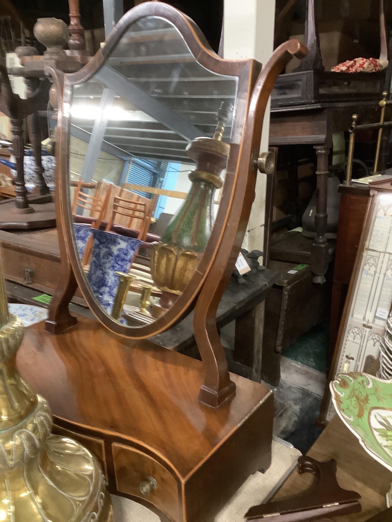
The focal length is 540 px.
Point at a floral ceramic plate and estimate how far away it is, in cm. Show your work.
Pixel: (28, 313)
Endpoints: (8, 308), (47, 317)
Size in pixels = sqrt((47 - 8)**2 + (317 - 308)**2) = 40 px
True size ~ 14.0 cm
Distance = focal length * true size / size in pixels = 540 * 14.0 / 40 = 189.0 cm
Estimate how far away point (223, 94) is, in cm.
118.4
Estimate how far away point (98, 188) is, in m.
1.44
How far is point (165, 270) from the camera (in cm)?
134.6
